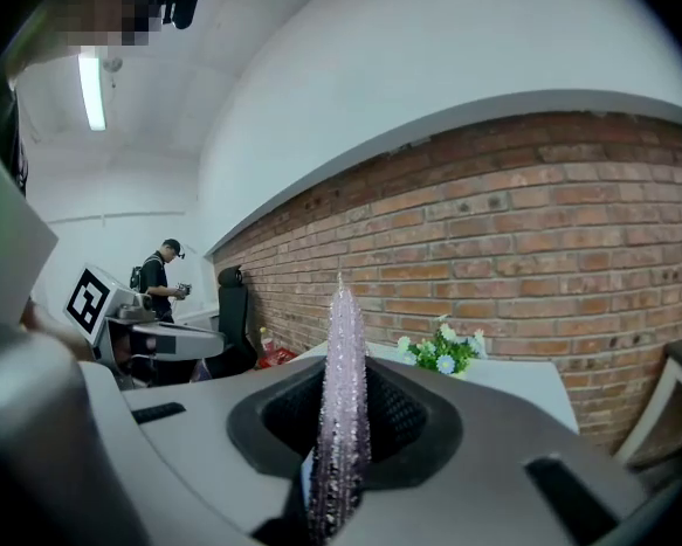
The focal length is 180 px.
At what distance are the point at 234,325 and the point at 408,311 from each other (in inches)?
50.30

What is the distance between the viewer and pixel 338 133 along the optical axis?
18.74 inches

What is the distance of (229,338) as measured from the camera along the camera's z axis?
1.243m

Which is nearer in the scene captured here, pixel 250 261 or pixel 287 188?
pixel 287 188

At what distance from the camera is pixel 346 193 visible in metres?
0.658

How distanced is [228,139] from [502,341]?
2111mm

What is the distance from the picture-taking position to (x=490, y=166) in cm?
34.3

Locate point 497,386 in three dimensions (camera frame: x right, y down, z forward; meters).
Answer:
(0.363, 0.267, 0.284)

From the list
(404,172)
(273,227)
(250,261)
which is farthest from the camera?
(250,261)

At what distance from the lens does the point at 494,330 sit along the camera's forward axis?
1.273ft

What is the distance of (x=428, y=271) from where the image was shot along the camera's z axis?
0.500 meters

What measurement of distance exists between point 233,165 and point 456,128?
138.3cm

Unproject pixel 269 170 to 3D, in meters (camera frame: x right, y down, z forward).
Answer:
(-0.342, -0.489, 0.747)

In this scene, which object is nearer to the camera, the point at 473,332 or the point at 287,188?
the point at 473,332

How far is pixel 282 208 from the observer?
949mm

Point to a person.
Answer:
[159,280]

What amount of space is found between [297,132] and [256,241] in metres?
0.825

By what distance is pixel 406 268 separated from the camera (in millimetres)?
546
